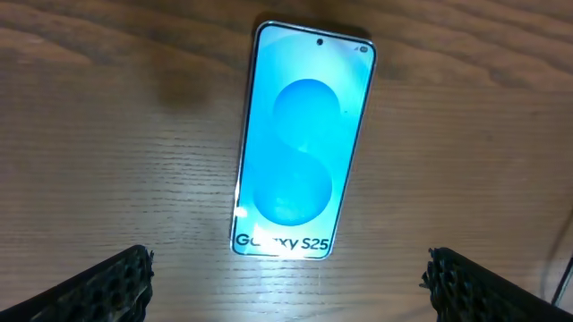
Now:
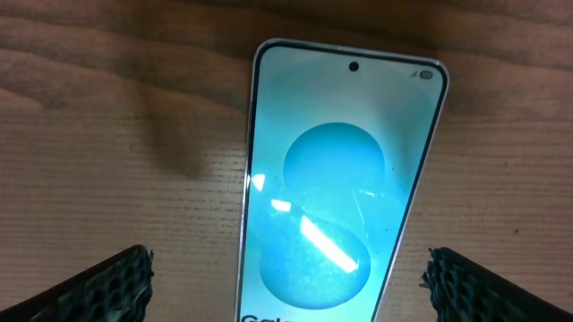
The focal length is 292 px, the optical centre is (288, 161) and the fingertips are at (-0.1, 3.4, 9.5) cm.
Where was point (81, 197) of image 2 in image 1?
[112, 137]
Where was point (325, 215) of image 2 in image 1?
[301, 148]
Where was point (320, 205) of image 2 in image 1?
[298, 140]
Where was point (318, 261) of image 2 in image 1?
[296, 186]
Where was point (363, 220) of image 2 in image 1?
[327, 151]
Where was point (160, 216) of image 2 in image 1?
[176, 152]
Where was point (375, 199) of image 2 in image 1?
[334, 134]
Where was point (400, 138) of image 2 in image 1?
[349, 91]
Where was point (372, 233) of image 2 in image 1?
[332, 161]
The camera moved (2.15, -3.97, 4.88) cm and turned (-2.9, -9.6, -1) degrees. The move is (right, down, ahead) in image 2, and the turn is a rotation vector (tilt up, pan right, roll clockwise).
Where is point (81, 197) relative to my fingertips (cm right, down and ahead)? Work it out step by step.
Same point in image 1: (112, 137)
Lens distortion: small
Corrected for the turn = (112, 137) rotated by (2.9, 9.6, 1) degrees = (173, 122)
Shift in x = 173 - 81 = 92 px
Pixels from centre = 173 - 288 = -115 px
Depth = (focal length * move right - pixels from centre * move ahead) / shift = (292 * 2.15 - (-115) * 4.88) / 92 = (627.8 - (-561.2)) / 92 = 1189 / 92 = 12.9 cm
Right of the camera: about -9.3 cm
Down from the camera: about 1.6 cm
From the fingertips = (right, down, depth) - fingertips = (-9.3, 1.6, 12.9) - (-0.1, 3.4, 9.5) = (-9.2, -1.8, 3.4) cm
Between the fingers? no
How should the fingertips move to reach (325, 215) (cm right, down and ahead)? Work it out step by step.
Same point in image 1: (301, 148)
Lens distortion: small
Corrected for the turn = (301, 148) rotated by (2.9, 9.6, 1) degrees = (351, 133)
Shift in y = 133 - 215 = -82 px
Pixels from centre = 133 - 161 = -28 px
Depth = (focal length * move down - pixels from centre * move ahead) / shift = (292 * (-3.97) - (-28) * 4.88) / (-82) = (-1159.24 - (-136.64)) / (-82) = -1022.6 / (-82) = 12.5 cm
Right of the camera = (x - centre x) * depth / focal length = (325 - 288) * 12.5 / 292 = 1.6 cm
Down from the camera = (y - centre y) * depth / focal length = (215 - 161) * 12.5 / 292 = 2.3 cm
From the fingertips = (right, down, depth) - fingertips = (1.6, 2.3, 12.5) - (-0.1, 3.4, 9.5) = (1.7, -1.1, 3.0) cm
Between the fingers? no
